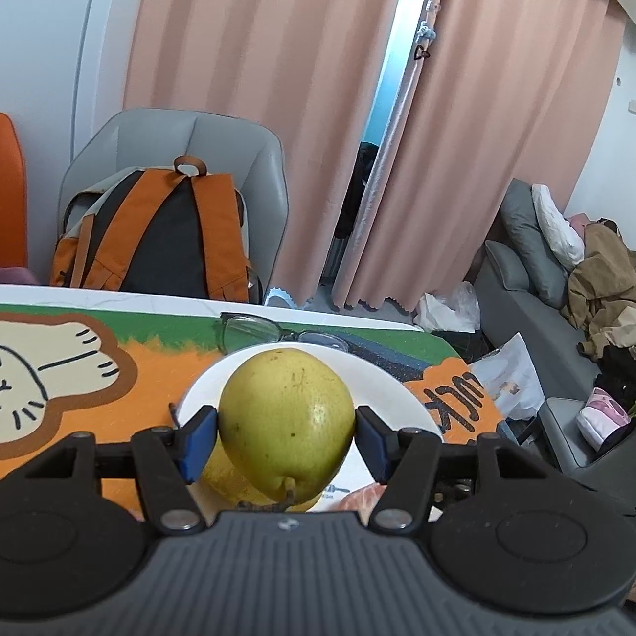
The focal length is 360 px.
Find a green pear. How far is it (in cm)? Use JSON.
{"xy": [286, 416], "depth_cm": 12.1}
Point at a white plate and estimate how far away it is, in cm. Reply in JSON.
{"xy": [373, 389], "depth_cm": 31.0}
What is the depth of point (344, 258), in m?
1.691
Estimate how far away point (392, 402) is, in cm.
30.1
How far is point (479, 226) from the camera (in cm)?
170.3
